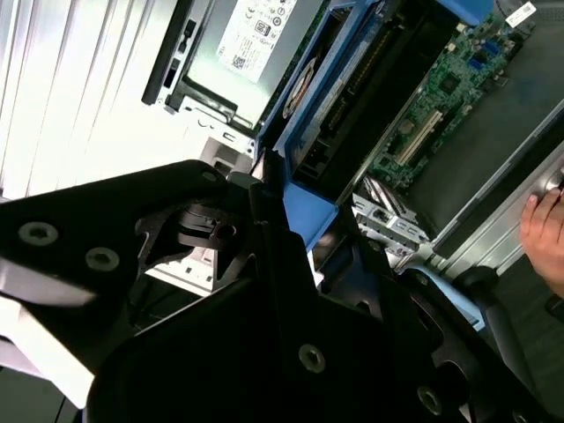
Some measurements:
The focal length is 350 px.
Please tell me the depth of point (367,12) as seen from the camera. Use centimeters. 13.1 centimeters
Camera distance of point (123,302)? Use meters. 0.067 meters
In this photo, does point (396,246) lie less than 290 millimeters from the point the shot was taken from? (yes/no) No
